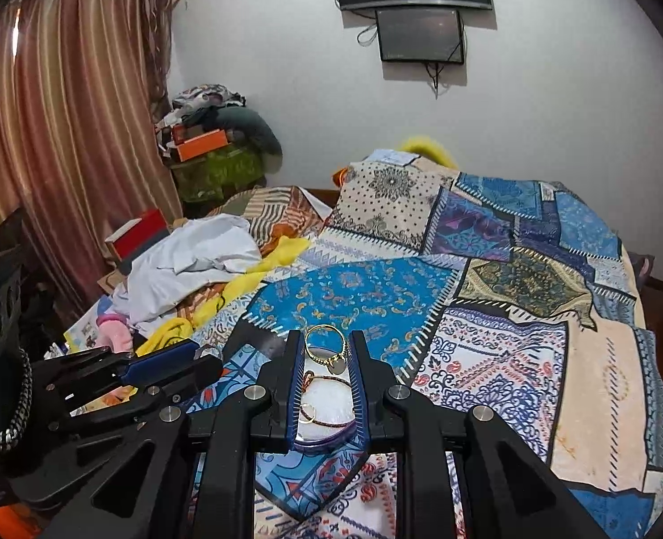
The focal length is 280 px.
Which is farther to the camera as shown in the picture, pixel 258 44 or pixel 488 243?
pixel 258 44

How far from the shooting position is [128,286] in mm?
657

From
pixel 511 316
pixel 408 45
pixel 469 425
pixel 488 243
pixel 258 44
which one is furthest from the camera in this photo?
pixel 258 44

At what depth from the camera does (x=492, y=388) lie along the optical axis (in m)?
0.211

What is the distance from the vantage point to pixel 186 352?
156 millimetres

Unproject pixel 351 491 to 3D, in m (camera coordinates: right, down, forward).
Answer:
(0.017, 0.168, 0.159)

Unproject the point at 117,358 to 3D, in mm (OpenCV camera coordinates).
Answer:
(-138, 57, 132)

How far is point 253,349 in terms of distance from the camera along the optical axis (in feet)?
0.979

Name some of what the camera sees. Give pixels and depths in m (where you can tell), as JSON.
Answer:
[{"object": "small gold ring", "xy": [306, 411]}, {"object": "patchwork bedspread", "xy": [531, 356], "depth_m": 0.214}, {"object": "gold bangle", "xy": [324, 344]}, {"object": "thin brown cord bracelet", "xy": [330, 381]}]

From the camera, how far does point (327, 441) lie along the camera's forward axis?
19.6 cm

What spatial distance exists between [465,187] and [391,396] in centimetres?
67.7

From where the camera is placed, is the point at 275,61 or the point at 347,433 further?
the point at 275,61

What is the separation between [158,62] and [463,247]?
7.234 feet

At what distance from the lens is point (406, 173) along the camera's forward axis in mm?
601

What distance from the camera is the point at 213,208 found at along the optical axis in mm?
1524

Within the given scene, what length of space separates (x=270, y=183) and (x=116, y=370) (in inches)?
72.91

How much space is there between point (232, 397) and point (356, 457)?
0.617 feet

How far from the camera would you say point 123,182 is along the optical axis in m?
1.288
